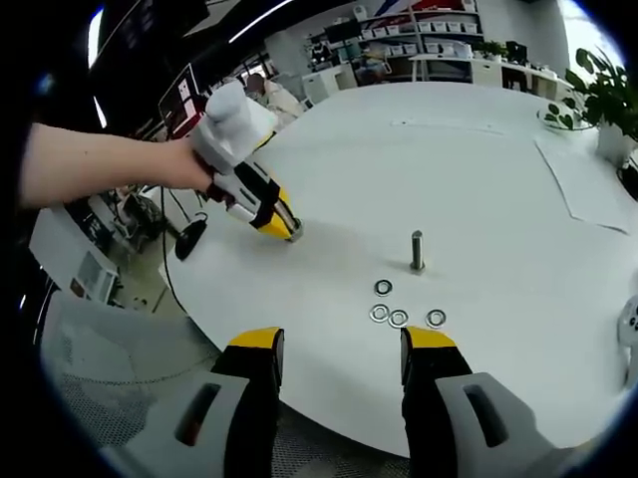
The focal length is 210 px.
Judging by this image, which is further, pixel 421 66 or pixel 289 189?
pixel 421 66

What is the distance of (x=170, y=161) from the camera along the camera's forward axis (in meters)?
0.16

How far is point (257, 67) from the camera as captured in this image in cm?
340.5

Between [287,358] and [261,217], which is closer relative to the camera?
[287,358]

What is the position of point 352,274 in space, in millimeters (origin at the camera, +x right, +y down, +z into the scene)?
(21, 42, 241)

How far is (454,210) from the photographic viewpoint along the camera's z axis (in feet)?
0.81

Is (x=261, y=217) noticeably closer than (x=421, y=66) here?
Yes

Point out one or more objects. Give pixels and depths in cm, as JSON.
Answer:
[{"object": "upright threaded stud", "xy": [417, 250], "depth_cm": 18.6}]

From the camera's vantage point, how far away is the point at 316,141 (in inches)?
20.74

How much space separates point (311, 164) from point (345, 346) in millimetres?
376

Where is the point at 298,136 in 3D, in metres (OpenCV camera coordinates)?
(-0.113, -0.319, 0.605)

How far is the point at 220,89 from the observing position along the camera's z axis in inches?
5.07

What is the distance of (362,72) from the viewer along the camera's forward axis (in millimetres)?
3154

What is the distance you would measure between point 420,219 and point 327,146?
0.33 metres

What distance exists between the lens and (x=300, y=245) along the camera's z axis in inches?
11.72

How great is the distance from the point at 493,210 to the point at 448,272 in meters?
0.12

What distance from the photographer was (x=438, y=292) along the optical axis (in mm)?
192

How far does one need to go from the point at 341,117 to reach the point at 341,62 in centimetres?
379.6
